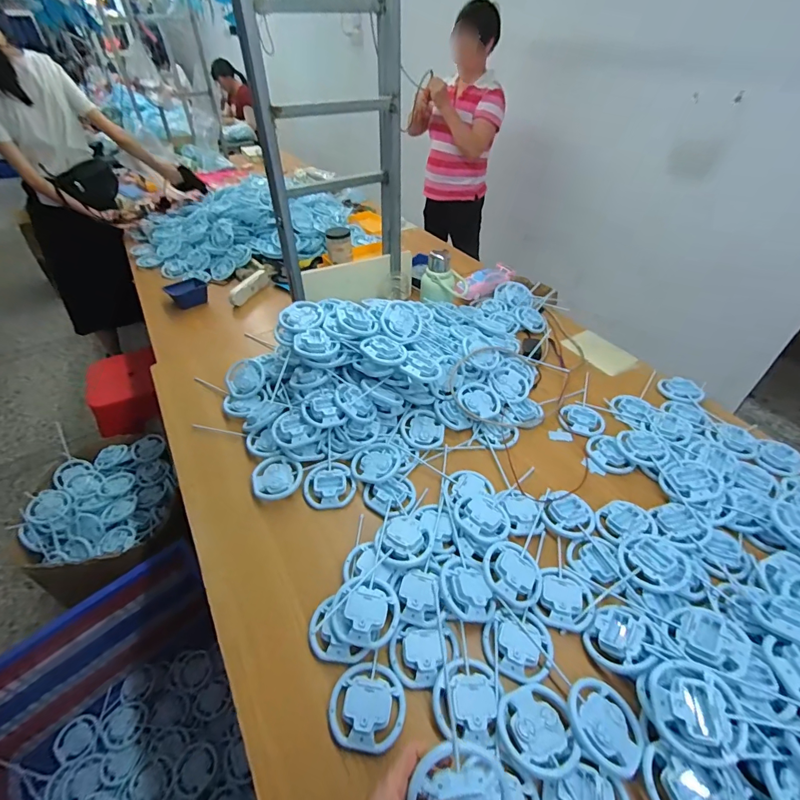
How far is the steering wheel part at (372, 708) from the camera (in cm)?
55.5
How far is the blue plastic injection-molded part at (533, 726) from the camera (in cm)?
53.1
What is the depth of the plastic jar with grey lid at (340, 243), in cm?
134.1
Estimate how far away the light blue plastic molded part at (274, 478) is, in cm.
82.9
